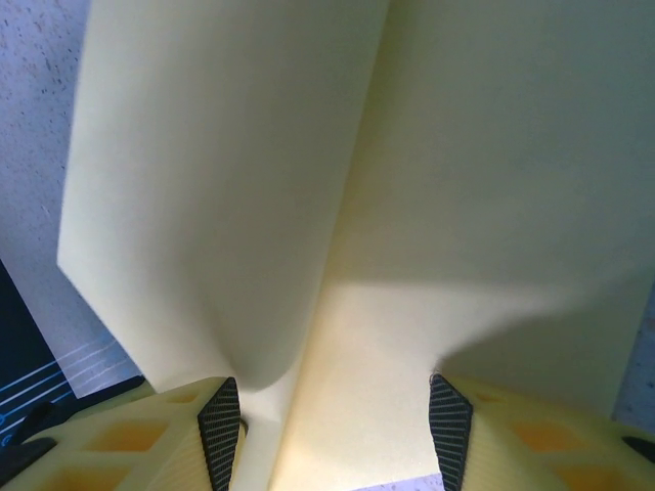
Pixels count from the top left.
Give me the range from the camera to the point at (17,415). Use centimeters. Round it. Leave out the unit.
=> 56
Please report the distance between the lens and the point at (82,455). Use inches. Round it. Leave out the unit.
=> 2
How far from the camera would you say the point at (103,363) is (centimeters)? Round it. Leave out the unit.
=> 35
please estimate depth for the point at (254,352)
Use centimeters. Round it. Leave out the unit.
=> 12
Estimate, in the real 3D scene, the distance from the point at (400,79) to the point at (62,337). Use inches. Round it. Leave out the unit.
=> 20
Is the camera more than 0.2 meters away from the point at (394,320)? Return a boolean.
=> false
